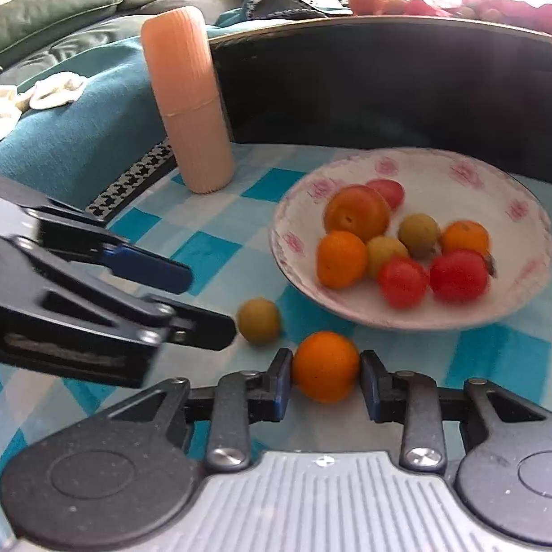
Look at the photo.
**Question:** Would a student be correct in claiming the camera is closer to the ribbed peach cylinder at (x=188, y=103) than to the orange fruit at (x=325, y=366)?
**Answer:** no

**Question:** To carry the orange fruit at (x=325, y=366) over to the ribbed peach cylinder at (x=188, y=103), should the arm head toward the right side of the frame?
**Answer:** no

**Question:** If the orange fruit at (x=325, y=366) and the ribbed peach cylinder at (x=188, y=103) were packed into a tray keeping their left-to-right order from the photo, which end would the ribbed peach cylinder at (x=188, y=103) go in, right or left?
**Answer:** left

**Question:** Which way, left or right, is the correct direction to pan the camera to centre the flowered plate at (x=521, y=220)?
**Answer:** right

